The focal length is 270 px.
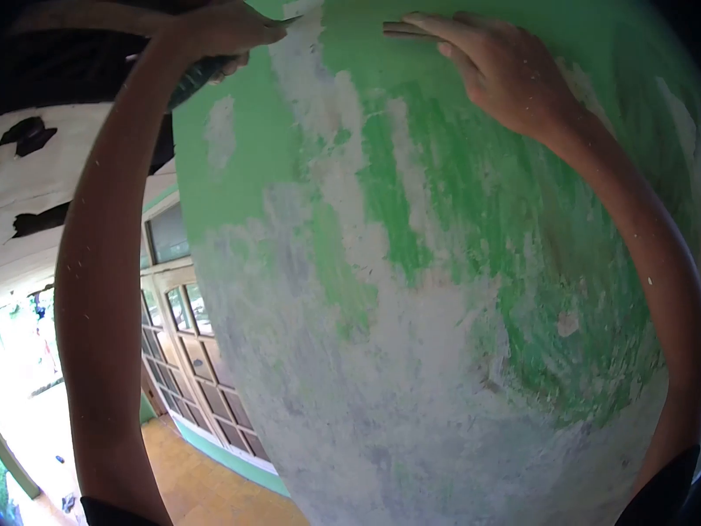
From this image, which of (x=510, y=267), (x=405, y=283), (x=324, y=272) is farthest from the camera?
(x=324, y=272)

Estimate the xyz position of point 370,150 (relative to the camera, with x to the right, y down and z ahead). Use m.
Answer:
(0.018, -0.102, 0.228)

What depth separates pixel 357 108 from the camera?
22.1 centimetres

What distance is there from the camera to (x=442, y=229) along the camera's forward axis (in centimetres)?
22.1

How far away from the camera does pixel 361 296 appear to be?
10.38 inches

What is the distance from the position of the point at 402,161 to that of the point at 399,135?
0.080 ft

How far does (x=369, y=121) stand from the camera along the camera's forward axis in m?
0.220

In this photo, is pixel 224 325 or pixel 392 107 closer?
pixel 392 107

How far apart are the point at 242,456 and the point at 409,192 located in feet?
7.091

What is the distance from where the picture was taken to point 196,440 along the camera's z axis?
6.023 feet

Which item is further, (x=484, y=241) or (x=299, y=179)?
(x=299, y=179)

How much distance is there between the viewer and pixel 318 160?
0.815 ft

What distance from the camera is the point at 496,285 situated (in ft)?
0.691

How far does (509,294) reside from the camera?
0.207 metres

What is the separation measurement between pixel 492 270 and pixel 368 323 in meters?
0.131

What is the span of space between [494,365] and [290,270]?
0.237m

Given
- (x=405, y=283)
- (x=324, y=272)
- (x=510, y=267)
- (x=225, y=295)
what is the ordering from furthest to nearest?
1. (x=225, y=295)
2. (x=324, y=272)
3. (x=405, y=283)
4. (x=510, y=267)

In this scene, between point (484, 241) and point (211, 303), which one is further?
point (211, 303)

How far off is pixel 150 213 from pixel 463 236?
5.482 ft

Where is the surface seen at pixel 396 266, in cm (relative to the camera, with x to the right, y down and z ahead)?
(4.2, 0.3, 24.3)

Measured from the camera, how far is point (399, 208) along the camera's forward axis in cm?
23.1

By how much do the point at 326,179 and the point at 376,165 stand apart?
51 millimetres

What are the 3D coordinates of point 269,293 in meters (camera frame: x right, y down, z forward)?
(-0.097, 0.036, 0.310)
